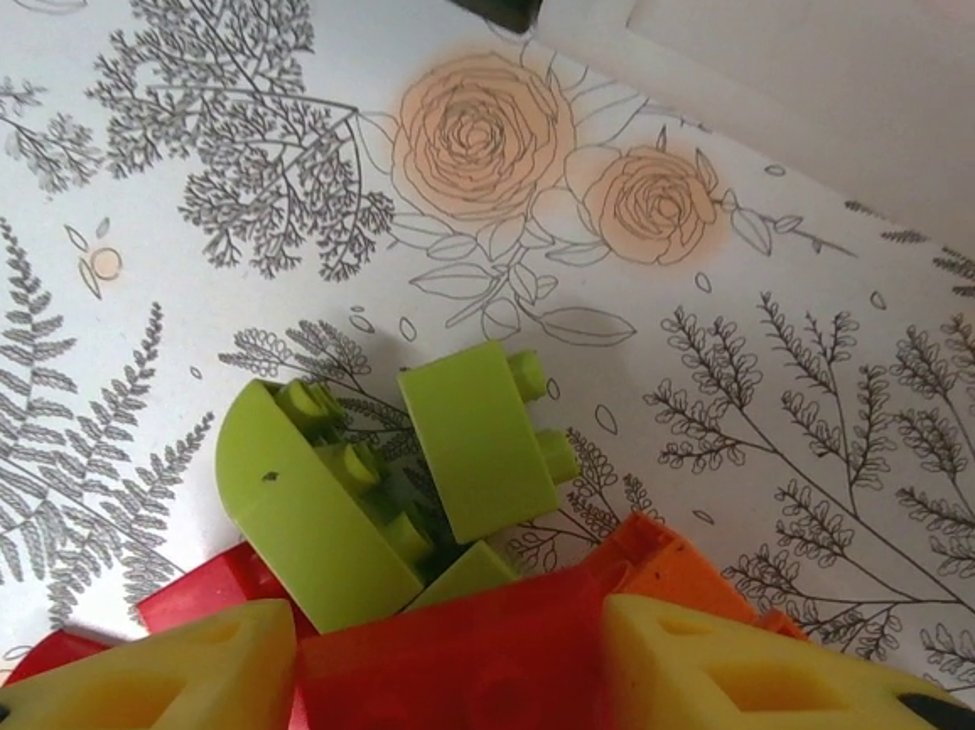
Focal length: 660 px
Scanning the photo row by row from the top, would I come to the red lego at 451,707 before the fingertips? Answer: no
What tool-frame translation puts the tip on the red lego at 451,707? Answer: right 0.0 cm, down 0.6 cm, back 0.8 cm
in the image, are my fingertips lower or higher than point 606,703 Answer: higher
